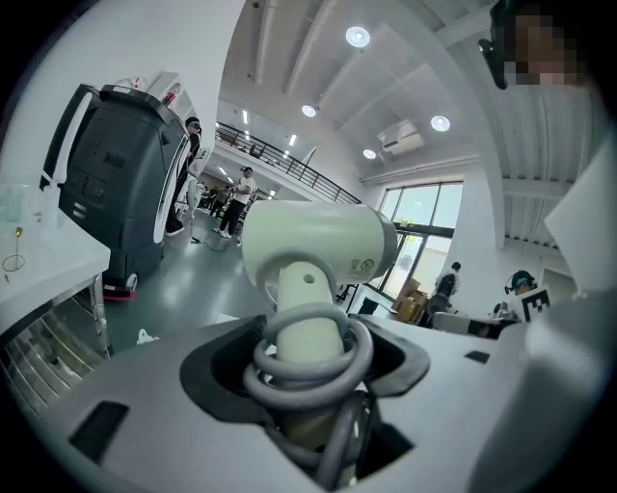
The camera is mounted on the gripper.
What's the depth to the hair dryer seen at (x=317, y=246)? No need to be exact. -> 10 centimetres
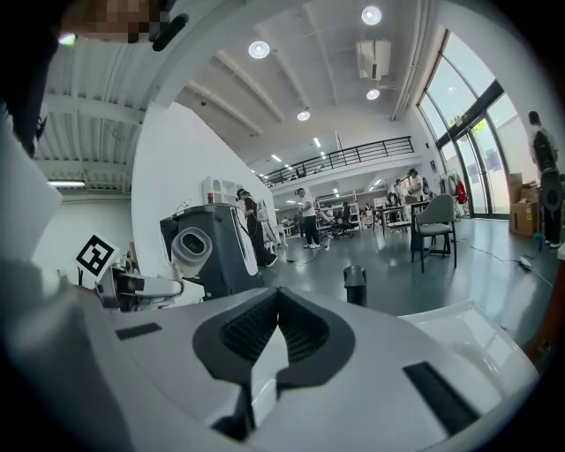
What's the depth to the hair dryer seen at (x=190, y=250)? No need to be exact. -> 20 centimetres
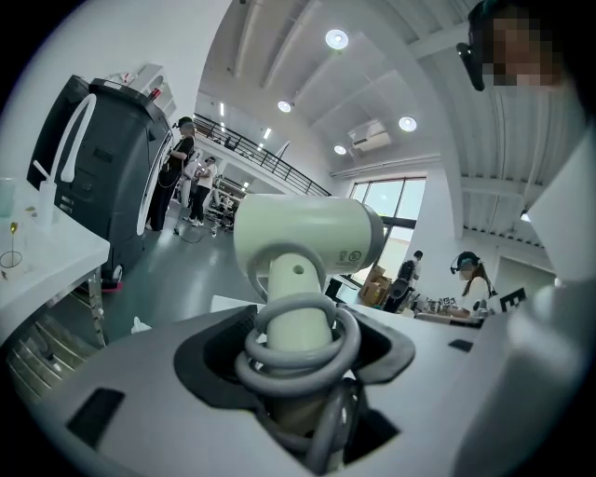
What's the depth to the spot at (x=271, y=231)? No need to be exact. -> 10 centimetres
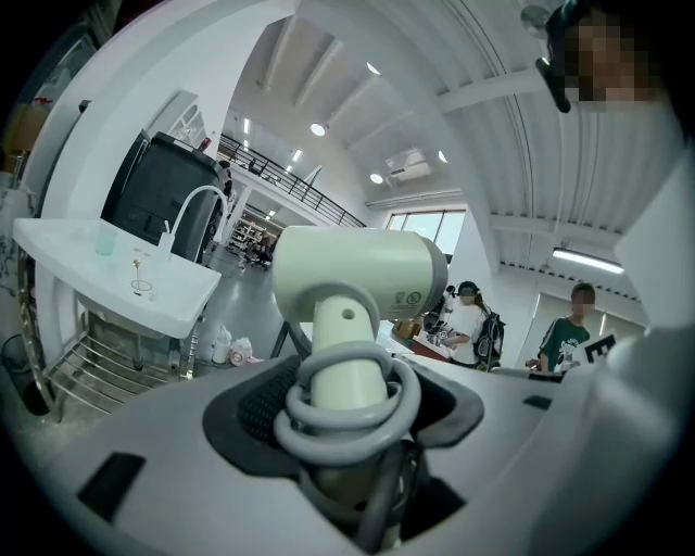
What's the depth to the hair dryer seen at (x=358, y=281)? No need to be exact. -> 10 centimetres
